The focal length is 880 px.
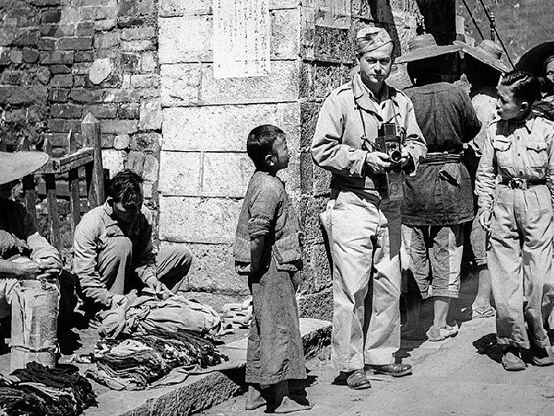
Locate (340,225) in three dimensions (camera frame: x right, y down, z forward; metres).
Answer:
(0.40, 0.11, 5.57)

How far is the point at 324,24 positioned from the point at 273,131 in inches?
78.9

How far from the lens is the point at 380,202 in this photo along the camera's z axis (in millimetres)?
5605

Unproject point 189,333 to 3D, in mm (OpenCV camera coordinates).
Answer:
(-569, 815, 5684)

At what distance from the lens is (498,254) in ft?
18.8

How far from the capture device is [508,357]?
18.9 ft

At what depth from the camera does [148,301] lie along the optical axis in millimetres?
5957

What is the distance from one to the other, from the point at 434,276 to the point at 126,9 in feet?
11.7

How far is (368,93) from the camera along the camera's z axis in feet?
18.6

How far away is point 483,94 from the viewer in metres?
7.88

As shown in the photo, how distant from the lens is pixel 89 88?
8032mm

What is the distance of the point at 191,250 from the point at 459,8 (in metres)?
12.7

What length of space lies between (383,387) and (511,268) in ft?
3.73

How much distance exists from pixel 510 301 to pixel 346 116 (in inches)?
62.9

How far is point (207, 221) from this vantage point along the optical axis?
711 cm

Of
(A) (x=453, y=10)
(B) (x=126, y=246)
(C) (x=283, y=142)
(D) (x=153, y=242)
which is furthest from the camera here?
(A) (x=453, y=10)

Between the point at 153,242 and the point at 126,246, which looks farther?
the point at 153,242

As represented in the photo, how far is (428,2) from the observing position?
9031mm

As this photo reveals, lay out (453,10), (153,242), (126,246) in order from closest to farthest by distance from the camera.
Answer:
1. (126,246)
2. (153,242)
3. (453,10)

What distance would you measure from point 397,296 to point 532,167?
122cm

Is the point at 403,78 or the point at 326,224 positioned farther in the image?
the point at 403,78

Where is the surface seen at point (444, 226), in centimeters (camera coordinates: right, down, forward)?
(131, 15, 685)

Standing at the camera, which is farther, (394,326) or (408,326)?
(408,326)
